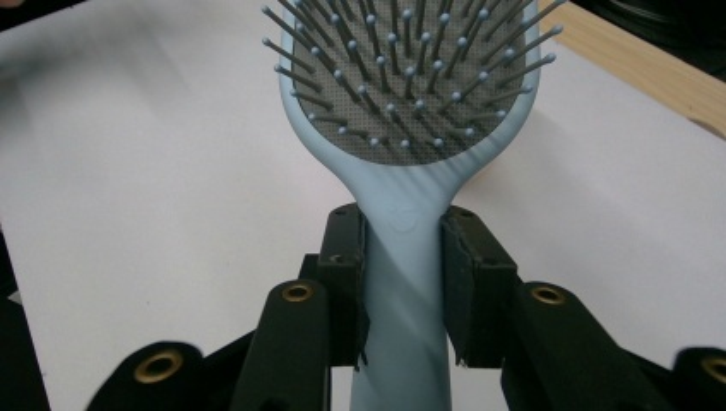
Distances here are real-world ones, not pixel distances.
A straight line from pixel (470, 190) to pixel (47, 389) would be 12.4 in long.
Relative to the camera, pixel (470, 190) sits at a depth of 11.4 in.
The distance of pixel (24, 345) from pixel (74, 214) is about 3.9 in.
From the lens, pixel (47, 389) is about 9.3 in away.
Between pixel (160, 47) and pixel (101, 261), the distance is 9.6 in.
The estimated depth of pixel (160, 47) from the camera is 15.6 in.
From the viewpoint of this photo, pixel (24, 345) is 9.9 in away.
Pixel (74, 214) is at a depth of 11.7 in.
